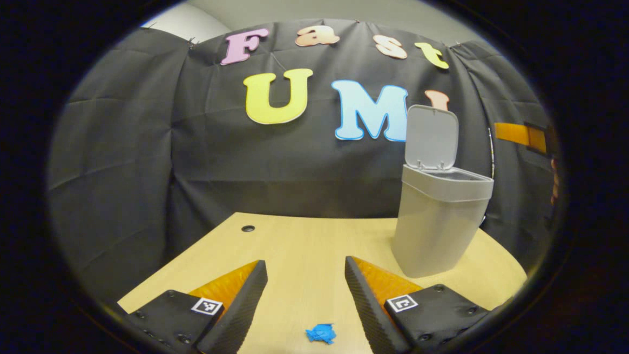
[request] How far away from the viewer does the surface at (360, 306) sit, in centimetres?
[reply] 7.7
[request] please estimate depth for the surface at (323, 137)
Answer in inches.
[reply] 27.4
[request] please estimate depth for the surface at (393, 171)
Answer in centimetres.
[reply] 69.7
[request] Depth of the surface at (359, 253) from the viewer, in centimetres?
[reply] 47.4
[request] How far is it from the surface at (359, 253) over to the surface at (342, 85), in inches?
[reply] 28.8
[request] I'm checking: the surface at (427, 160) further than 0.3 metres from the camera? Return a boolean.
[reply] true
